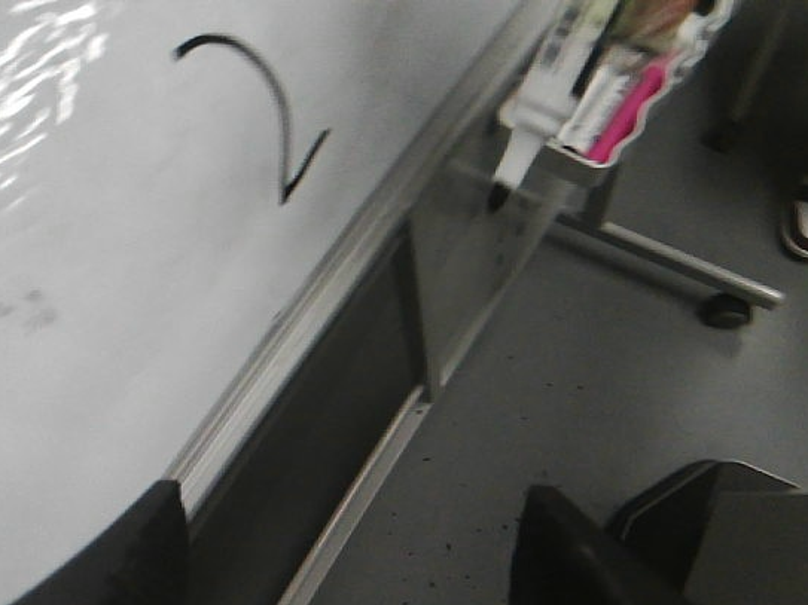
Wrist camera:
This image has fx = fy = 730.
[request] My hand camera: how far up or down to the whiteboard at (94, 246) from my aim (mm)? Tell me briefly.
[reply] Offset is 12 millimeters up.
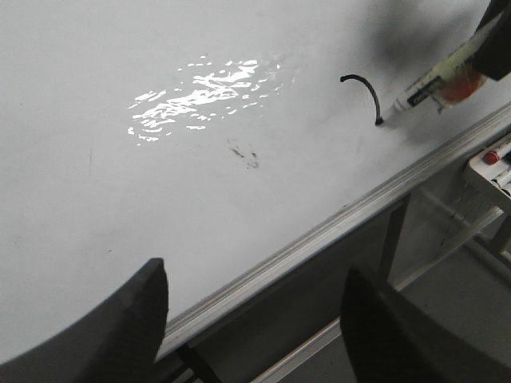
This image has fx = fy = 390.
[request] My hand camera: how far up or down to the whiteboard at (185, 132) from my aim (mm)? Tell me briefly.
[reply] Offset is 6 millimeters up.
